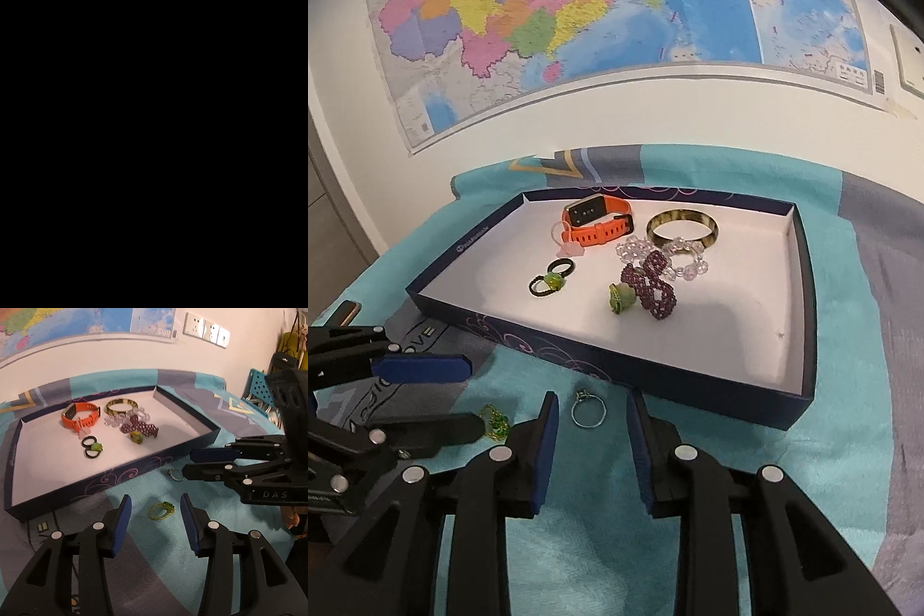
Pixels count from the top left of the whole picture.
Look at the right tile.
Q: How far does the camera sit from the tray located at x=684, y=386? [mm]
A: 121 millimeters.
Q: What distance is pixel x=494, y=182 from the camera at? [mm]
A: 472 millimeters.
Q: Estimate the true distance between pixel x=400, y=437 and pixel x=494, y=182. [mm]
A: 502 millimeters.
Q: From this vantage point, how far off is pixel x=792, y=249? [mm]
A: 200 millimeters.
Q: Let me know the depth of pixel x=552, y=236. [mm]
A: 273 millimeters.
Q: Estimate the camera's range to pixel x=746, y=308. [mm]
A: 170 millimeters.
